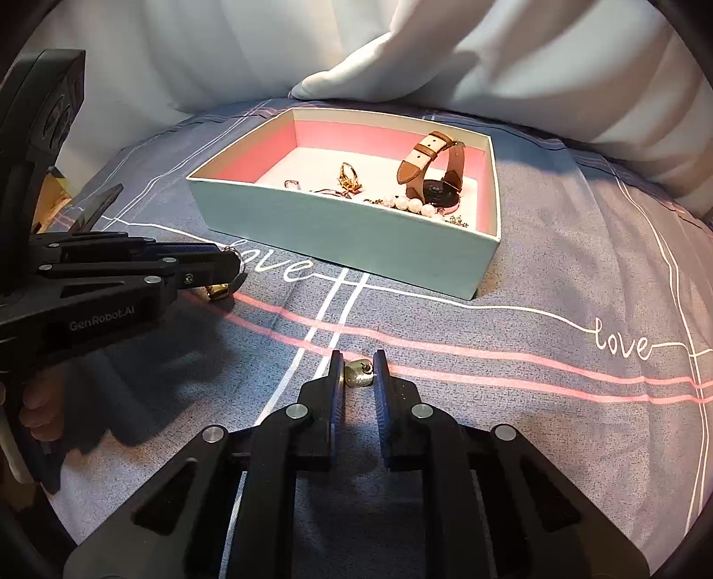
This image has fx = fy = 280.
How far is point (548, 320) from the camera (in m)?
0.132
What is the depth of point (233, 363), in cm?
13.0
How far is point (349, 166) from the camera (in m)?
0.239
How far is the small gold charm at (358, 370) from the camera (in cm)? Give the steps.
Physical size ≈ 1.3 cm
Edges: (357, 359), (360, 387)
Size in the image = √((360 - 357)² + (387 - 359)²) = 28 px
Distance = focal length · physical size / size in the image = 280 · 1.3 / 28 = 13.0 cm
